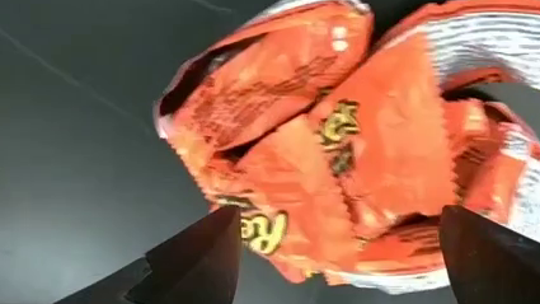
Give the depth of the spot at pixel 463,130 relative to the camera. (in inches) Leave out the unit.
5.1
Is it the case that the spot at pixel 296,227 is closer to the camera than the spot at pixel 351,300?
yes
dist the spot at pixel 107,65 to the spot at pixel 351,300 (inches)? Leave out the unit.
6.2
